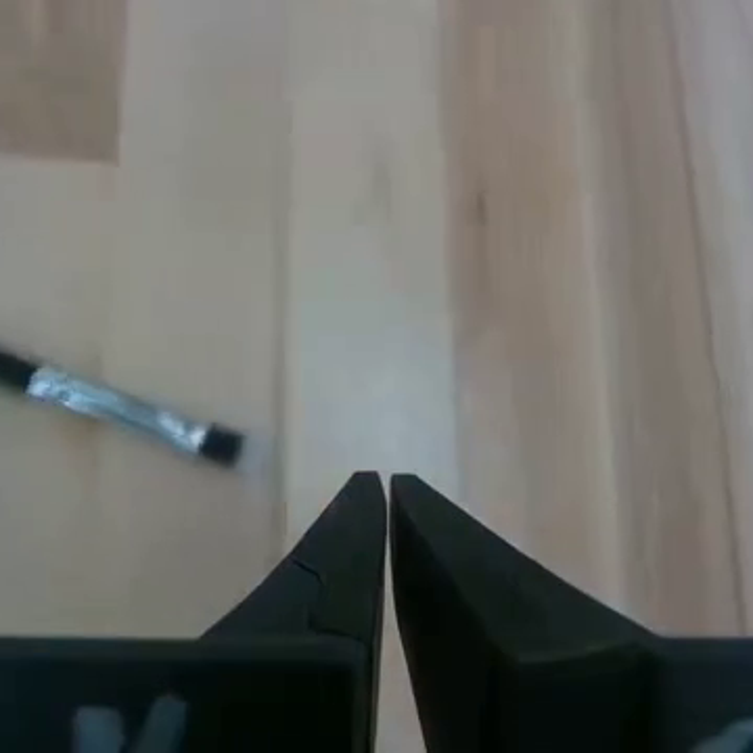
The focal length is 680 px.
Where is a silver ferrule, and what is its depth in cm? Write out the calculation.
Pixel: (97, 400)
Edge pixels: (32, 378), (204, 440)
Size in the image = √((204 − 32)² + (440 − 378)²) = 183 px
Real size ≈ 4.2 cm
Depth = focal length × real size ÷ size in the image = 680 × 4.2 ÷ 183 = 15.6 cm
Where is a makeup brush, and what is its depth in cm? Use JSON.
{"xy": [208, 440], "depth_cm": 16.0}
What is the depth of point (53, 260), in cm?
16.3
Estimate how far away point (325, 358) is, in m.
0.17
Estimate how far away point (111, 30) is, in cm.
17.6
